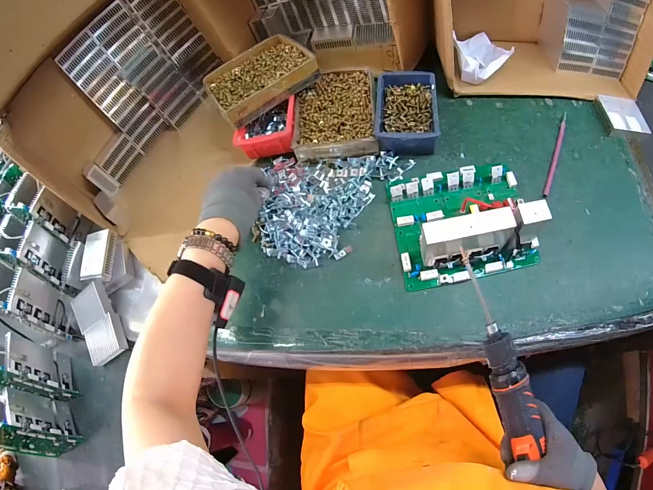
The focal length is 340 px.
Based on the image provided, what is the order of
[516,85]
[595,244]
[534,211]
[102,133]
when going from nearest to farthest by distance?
[534,211]
[595,244]
[516,85]
[102,133]

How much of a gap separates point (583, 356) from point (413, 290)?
104.0cm

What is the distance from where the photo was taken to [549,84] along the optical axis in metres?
0.480

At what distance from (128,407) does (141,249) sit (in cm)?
35.7

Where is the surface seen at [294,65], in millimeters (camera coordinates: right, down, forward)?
(-53, -294, 504)

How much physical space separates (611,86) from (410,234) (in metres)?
0.556

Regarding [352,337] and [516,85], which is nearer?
[352,337]

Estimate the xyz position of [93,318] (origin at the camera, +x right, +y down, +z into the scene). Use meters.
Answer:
(-0.415, 0.133, 0.495)

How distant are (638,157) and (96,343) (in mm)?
1007

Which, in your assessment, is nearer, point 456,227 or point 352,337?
point 456,227

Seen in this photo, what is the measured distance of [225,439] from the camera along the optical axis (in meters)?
0.774

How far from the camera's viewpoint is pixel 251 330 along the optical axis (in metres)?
0.453

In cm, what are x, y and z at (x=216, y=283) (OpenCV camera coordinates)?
(-12.6, 4.5, 37.5)

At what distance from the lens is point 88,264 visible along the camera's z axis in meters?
0.519

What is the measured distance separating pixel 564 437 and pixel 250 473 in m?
0.747

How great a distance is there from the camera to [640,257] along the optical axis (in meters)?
0.350

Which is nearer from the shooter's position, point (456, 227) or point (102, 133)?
point (456, 227)

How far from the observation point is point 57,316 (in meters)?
0.508

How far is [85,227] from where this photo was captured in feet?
1.967

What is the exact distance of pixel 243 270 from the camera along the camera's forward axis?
49.1 centimetres

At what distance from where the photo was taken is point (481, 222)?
1.141 feet

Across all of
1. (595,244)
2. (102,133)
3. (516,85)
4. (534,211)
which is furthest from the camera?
(102,133)

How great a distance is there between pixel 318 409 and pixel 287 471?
1.362 ft
